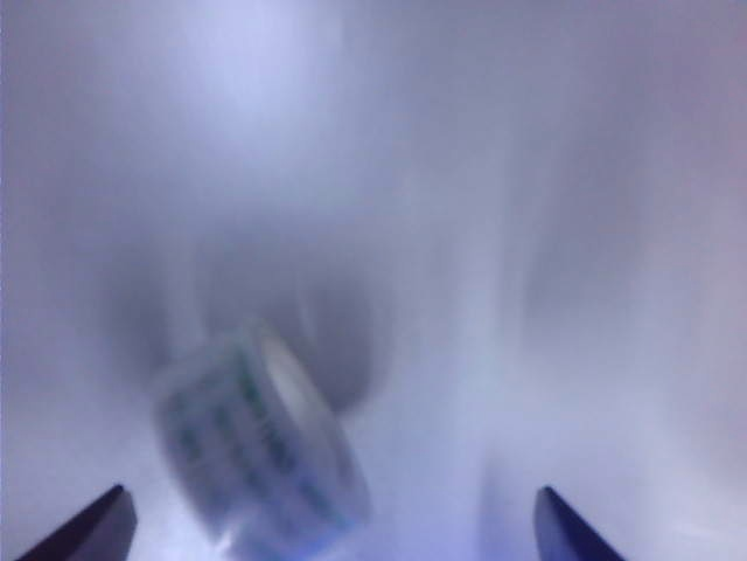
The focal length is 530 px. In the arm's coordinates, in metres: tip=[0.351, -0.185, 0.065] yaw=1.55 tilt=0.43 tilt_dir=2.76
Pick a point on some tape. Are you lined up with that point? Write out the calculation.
Tape: pixel (258, 438)
Going straight down, the gripper lands at: (331, 491)
Error right in the image ~ -0.012 m
Error up in the image ~ 0.011 m
Image right, in the arm's axes = (cos(yaw), sin(yaw)) = (cos(1.55), sin(1.55)) = (0.021, 1.000)
Image up, in the arm's axes = (-sin(yaw), cos(yaw)) = (-1.000, 0.021)
Move = error right * image right + error up * image up = -0.012 * (0.021, 1.000) + 0.011 * (-1.000, 0.021) = (-0.011, -0.012) m
Goal = tip + move = (0.351, -0.185) + (-0.011, -0.012) = (0.340, -0.197) m
Length of the move = sqrt((-0.011)**2 + (-0.012)**2) = 0.016 m
Lined up (within 0.02 m)? 0.016 < 0.02, so yes
